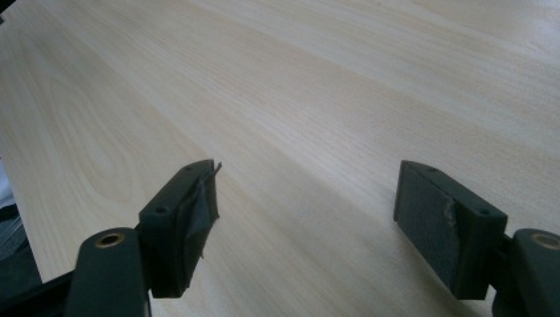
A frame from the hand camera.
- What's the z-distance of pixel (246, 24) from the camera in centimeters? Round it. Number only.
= 20
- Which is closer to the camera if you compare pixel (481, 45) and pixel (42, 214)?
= pixel (481, 45)
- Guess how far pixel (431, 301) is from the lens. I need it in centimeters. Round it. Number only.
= 10
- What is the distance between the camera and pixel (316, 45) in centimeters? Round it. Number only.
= 17
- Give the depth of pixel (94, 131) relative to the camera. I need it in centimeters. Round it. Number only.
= 20
